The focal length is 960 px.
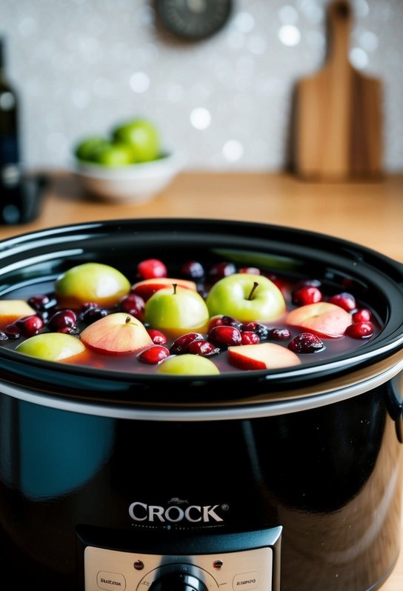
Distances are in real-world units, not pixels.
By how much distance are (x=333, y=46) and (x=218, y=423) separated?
1944mm

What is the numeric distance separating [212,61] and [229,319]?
172cm

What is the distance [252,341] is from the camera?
800 mm

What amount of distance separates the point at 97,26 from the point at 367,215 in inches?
33.4

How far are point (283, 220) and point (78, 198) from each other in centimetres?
49

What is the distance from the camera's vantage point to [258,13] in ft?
7.93

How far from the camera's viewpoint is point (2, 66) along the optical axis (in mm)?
2134

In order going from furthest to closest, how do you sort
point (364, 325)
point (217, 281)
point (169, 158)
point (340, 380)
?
point (169, 158) > point (217, 281) > point (364, 325) > point (340, 380)

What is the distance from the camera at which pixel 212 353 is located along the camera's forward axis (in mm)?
779

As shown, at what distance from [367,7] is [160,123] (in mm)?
604

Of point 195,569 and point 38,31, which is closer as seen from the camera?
point 195,569

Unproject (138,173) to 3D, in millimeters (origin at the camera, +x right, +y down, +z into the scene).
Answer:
(-137, -266, 2093)

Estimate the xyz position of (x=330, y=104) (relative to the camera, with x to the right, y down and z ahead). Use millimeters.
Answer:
(330, -486, 2449)

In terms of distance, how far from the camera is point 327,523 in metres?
0.71

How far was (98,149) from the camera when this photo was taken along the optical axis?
2.16 meters

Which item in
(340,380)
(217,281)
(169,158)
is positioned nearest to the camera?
(340,380)

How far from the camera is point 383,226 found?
205 centimetres

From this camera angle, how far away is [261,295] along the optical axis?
0.89m

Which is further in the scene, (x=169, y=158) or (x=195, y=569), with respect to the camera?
(x=169, y=158)

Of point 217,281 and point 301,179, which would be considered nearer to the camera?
point 217,281

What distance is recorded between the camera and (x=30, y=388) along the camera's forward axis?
66 cm

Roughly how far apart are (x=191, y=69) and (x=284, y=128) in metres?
0.29

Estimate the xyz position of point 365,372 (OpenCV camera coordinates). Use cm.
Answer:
(11, 5, 67)
